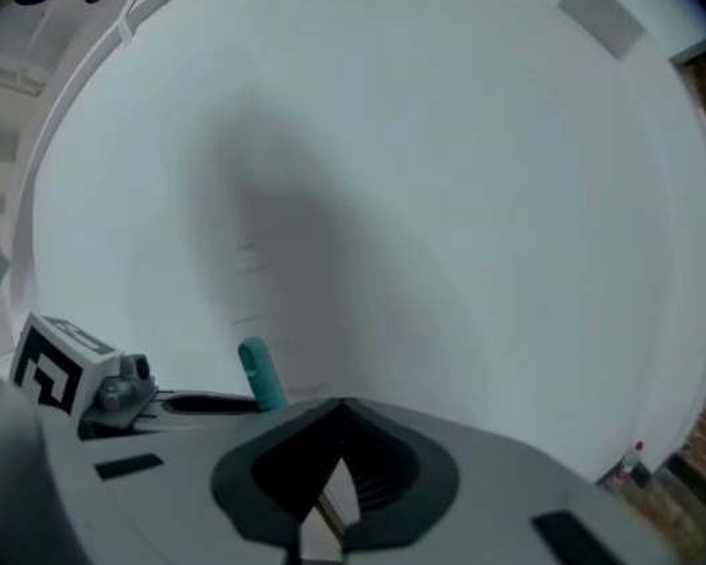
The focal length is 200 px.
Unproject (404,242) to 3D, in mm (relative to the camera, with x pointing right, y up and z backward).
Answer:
(59, 46, -229)

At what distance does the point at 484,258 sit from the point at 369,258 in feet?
0.467

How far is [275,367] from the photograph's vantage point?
0.839 ft

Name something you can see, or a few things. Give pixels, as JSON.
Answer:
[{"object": "teal handle", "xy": [261, 373]}]

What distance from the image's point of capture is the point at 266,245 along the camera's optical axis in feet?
0.786

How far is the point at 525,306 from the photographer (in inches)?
8.90

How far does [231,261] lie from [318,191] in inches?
5.68

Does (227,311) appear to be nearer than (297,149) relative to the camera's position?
No

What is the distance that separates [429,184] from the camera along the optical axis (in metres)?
0.221

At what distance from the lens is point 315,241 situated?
0.773 feet

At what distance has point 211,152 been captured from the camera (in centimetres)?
23.0

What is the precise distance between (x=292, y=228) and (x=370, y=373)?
0.681 feet

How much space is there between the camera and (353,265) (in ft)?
0.773

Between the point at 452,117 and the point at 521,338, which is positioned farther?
the point at 521,338

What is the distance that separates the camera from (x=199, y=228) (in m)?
0.243

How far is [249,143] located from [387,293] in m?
0.270

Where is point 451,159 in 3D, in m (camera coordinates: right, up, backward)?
(0.120, 0.150, -0.215)
